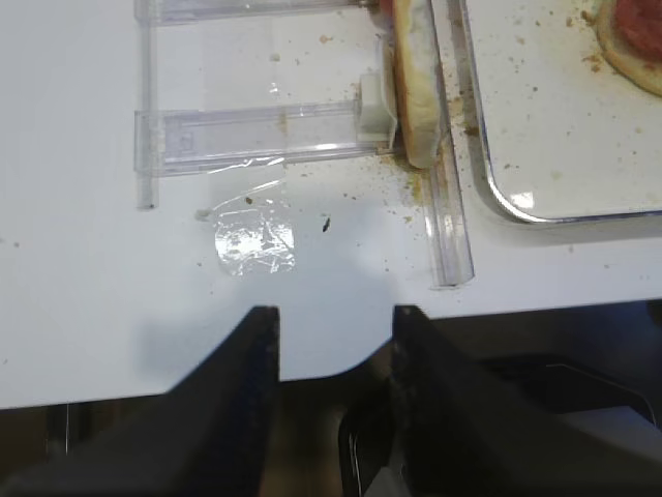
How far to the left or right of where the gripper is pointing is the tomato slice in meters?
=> right by 0.174 m
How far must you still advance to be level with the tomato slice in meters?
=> 0.209 m
